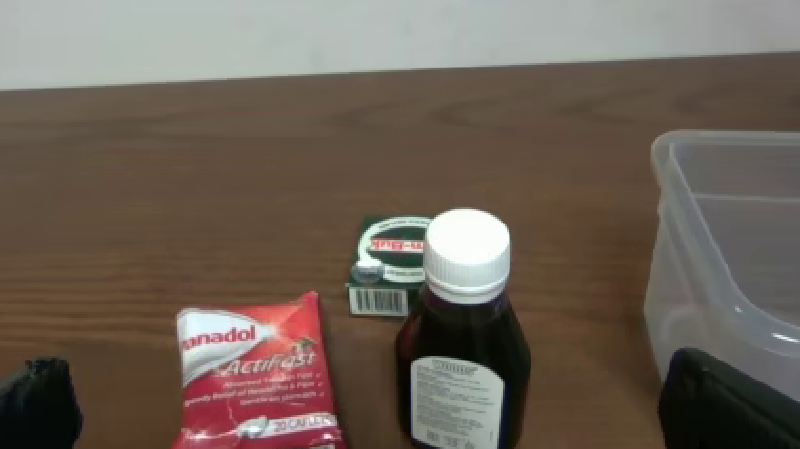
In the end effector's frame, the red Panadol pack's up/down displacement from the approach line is 13.0 cm down.
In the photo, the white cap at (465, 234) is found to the right of the gripper.
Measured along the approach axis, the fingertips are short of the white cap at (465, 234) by 11.1 cm.
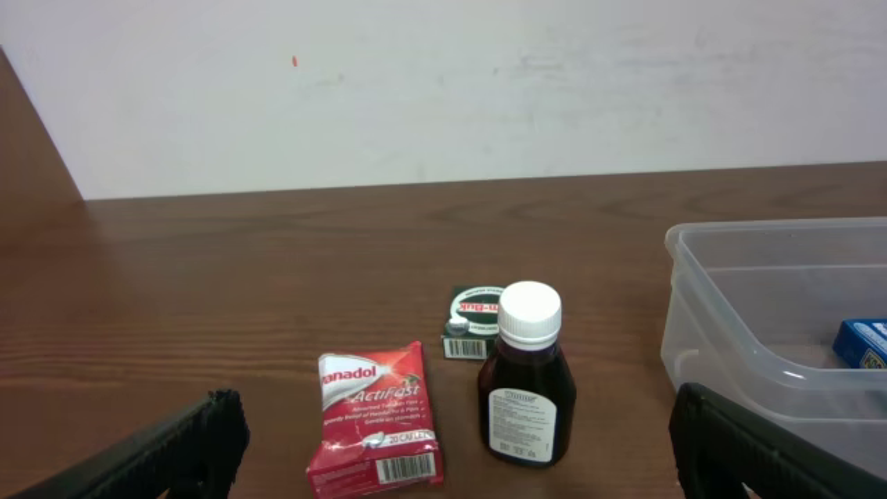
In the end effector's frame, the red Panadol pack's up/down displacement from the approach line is 12.9 cm down.
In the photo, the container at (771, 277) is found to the right of the gripper.
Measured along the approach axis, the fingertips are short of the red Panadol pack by 9.4 cm.
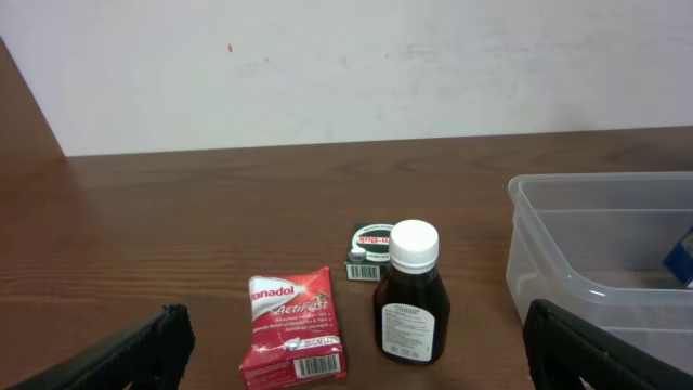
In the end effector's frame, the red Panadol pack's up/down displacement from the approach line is 12.9 cm down.
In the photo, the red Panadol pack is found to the left of the gripper.
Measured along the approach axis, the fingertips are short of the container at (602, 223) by 19.2 cm.
